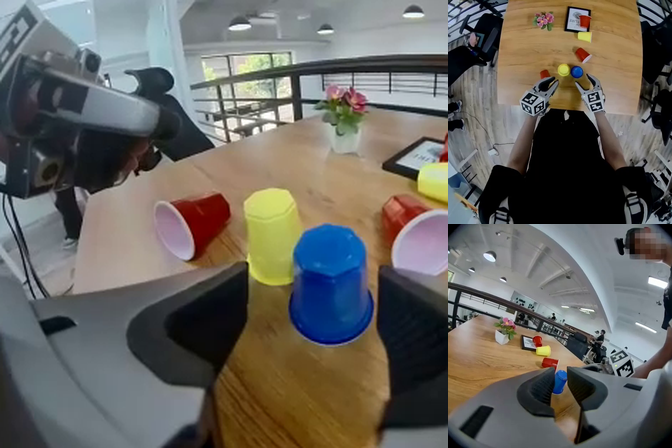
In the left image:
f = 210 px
The distance separating the spot at (204,173) and the blue cup at (330,281) is roughly 0.406 metres.
The distance separating the spot at (197,278) and the spot at (445,48) is roughly 6.422 metres.
The distance separating the spot at (296,216) and the spot at (226,250) is roughly 0.114 metres.
The distance separating the spot at (361,300) and the spot at (173,265) is roughly 0.213 metres.
The depth gap between the spot at (197,278) and the farther spot at (445,48) is 1.895 metres.
The offset in depth of the spot at (204,173) relative to the blue cup at (330,281) is 0.364 metres.
The spot at (361,300) has a depth from the camera of 0.134 metres.
